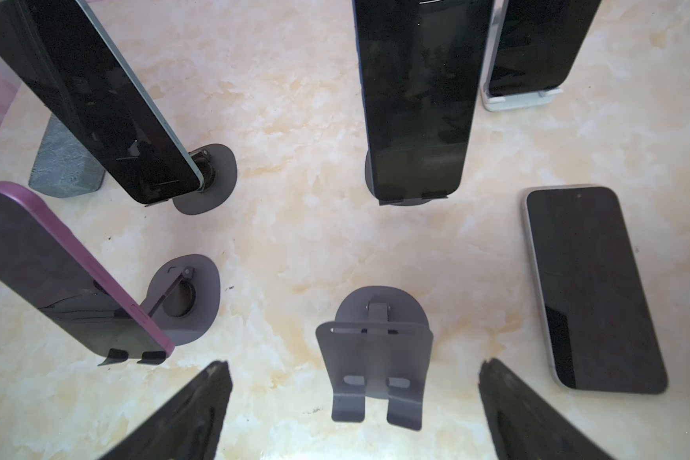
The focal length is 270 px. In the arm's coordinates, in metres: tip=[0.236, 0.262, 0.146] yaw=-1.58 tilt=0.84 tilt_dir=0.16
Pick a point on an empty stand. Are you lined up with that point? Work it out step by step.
Empty stand: pixel (375, 356)
Going straight down, the gripper lands at: (371, 361)
Error right in the picture ≈ 0.003 m
Error up in the picture ≈ 0.002 m
Picture right, in the arm's axes = (cos(yaw), sin(yaw)) = (cos(-1.58), sin(-1.58)) = (-0.009, -1.000)
Picture up, in the arm's axes = (-sin(yaw), cos(yaw)) = (1.000, -0.009)
Move = error right · picture right + error up · picture up = 0.003 · (-0.009, -1.000) + 0.002 · (1.000, -0.009) = (0.002, -0.003) m
Target = tip + move = (0.236, 0.262) + (0.002, -0.003) = (0.238, 0.259) m
Distance to move = √(0.002² + (-0.003)²) = 0.004 m
Lined up (within 0.02 m)? 0.004 < 0.02, so yes
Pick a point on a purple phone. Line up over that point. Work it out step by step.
Purple phone: pixel (66, 273)
Going straight down, the gripper lands at: (371, 361)
Error right in the picture ≈ -0.174 m
Error up in the picture ≈ 0.041 m
Picture right, in the arm's axes = (cos(yaw), sin(yaw)) = (cos(-1.58), sin(-1.58)) = (-0.009, -1.000)
Picture up, in the arm's axes = (-sin(yaw), cos(yaw)) = (1.000, -0.009)
Move = error right · picture right + error up · picture up = -0.174 · (-0.009, -1.000) + 0.041 · (1.000, -0.009) = (0.043, 0.174) m
Target = tip + move = (0.236, 0.262) + (0.043, 0.174) = (0.279, 0.436) m
Distance to move = √(0.043² + 0.174²) = 0.179 m
Lined up already (within 0.02 m)? 0.179 ≥ 0.02, so no
